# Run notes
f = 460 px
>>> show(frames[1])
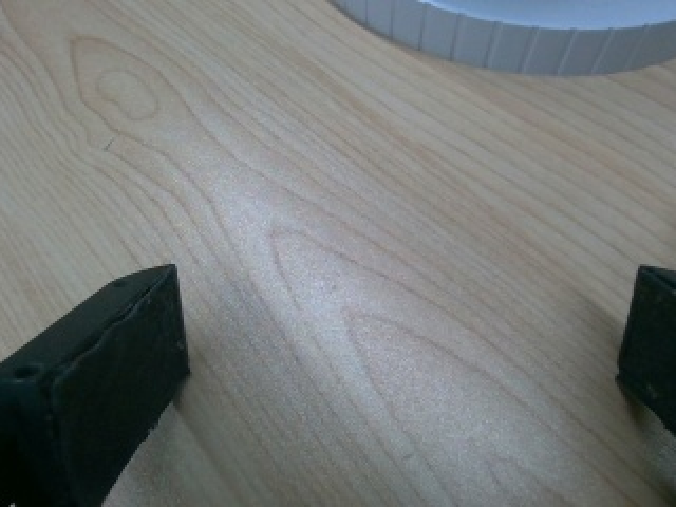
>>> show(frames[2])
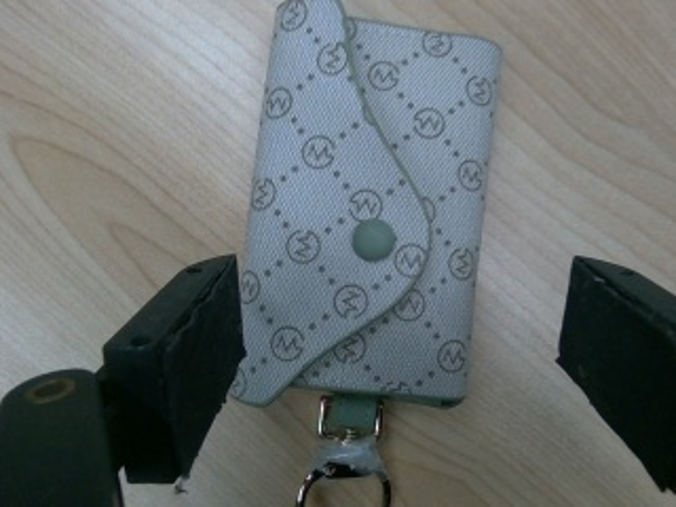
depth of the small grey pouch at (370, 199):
11.4 centimetres
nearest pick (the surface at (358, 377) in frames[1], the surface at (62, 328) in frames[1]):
the surface at (62, 328) in frames[1]
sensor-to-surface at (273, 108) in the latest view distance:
12.0 centimetres
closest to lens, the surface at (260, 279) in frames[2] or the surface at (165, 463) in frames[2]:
the surface at (165, 463) in frames[2]
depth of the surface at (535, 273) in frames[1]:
10.2 centimetres
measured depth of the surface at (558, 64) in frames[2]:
14.0 centimetres
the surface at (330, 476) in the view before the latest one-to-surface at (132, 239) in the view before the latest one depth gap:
2.6 centimetres
